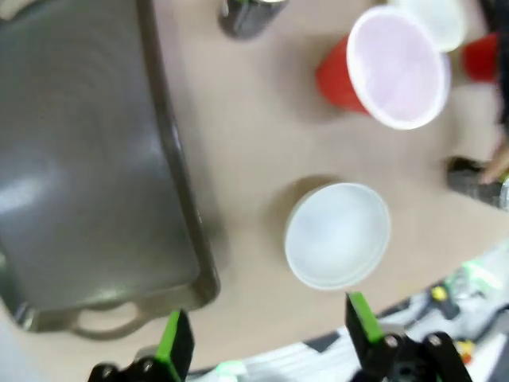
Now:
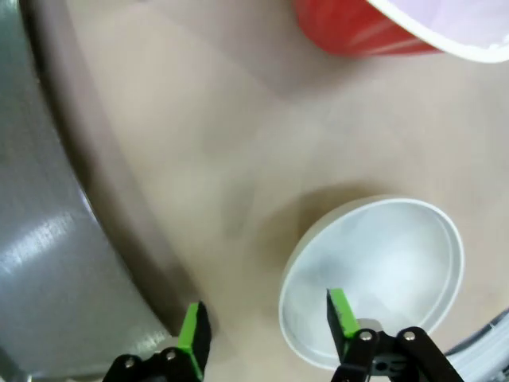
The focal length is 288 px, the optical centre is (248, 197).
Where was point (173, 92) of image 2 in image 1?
[226, 105]
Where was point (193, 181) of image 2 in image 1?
[226, 157]
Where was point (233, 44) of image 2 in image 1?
[264, 85]
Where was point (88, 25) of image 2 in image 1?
[182, 48]
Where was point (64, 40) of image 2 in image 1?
[163, 52]
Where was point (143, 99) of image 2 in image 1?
[208, 104]
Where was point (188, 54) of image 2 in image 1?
[238, 85]
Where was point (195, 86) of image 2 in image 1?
[239, 104]
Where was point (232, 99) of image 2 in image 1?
[257, 116]
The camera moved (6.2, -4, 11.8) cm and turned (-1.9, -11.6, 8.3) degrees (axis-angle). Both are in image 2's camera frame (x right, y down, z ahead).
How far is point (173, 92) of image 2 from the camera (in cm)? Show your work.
In image 1: (226, 105)
Lens distortion: too large to triangulate
Depth by eye: about 15.0 cm
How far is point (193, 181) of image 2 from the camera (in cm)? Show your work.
In image 1: (226, 157)
Lens distortion: small
Corrected for the turn = (226, 157) rotated by (1.9, 11.6, -8.3) degrees = (278, 146)
Parallax in x = 278 - 193 = 85 px
Pixels from centre = 278 - 248 = 30 px
Depth = (focal length * move right - pixels from centre * move ahead) / parallax = (288 * 6.2 - 30 * 11.8) / 85 = (1785.6 - 354) / 85 = 1431.6 / 85 = 16.8 cm
